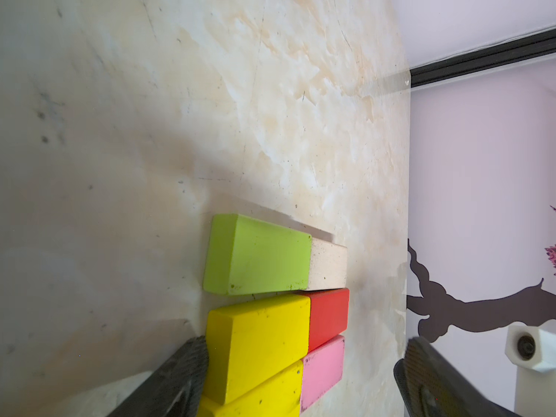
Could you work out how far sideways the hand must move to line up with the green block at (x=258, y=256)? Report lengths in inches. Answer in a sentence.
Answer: Seen from the wrist camera, the green block at (x=258, y=256) is offset from the fingertips by 0.7 in left.
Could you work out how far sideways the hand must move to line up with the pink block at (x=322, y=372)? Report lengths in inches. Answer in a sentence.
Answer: Seen from the wrist camera, the pink block at (x=322, y=372) is offset from the fingertips by 0.5 in right.
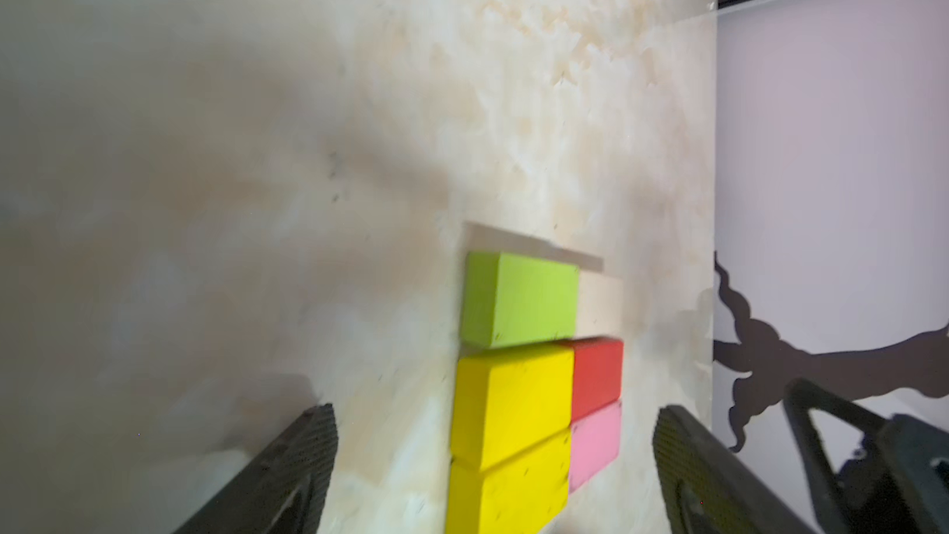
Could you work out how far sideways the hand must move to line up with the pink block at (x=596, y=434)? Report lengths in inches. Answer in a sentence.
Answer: Seen from the wrist camera, the pink block at (x=596, y=434) is offset from the fingertips by 2.0 in right.
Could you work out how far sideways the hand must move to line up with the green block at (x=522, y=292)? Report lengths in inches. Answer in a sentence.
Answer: Seen from the wrist camera, the green block at (x=522, y=292) is offset from the fingertips by 0.5 in right.
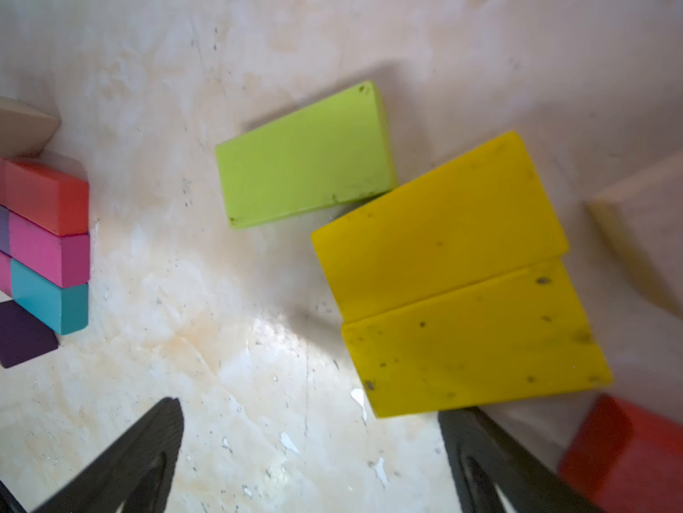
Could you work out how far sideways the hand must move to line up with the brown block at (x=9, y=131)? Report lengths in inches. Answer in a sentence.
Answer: Seen from the wrist camera, the brown block at (x=9, y=131) is offset from the fingertips by 6.7 in left.
